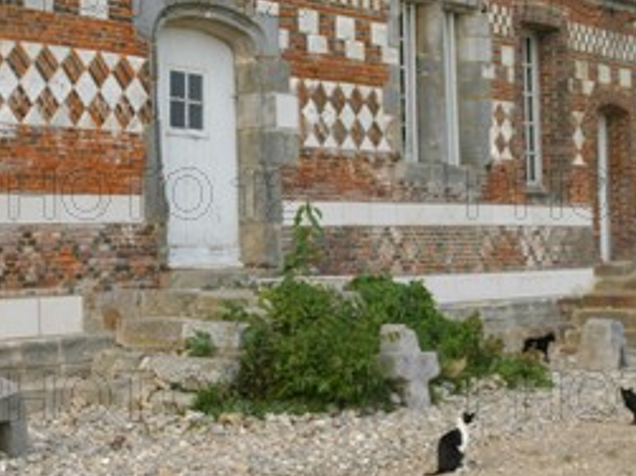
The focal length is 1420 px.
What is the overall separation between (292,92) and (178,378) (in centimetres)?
365

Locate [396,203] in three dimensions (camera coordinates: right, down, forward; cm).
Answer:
(79, -34, 1450)

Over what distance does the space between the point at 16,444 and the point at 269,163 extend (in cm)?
484

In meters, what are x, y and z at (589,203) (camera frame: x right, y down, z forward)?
(3.37, -0.42, 18.08)

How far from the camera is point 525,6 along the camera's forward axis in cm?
1671

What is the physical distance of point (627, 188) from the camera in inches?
743

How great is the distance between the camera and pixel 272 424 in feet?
33.4

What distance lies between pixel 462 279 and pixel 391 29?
282 centimetres

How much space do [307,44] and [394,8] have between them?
5.18 feet

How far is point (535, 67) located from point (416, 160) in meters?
3.06

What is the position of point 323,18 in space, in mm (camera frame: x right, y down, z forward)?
(44, -2088, 13654)

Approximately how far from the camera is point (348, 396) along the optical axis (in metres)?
10.8

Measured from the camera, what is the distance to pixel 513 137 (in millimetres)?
16462

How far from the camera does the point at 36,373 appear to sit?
419 inches

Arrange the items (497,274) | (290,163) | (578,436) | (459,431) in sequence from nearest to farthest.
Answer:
(459,431) → (578,436) → (290,163) → (497,274)

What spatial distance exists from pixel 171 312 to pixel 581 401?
12.2ft

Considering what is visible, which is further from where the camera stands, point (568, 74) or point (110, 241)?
point (568, 74)

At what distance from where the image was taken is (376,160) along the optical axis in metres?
14.3

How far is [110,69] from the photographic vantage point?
1135cm

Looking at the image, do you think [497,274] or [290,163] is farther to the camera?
[497,274]

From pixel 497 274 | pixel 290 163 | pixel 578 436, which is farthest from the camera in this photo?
pixel 497 274

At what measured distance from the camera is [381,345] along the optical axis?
11293mm
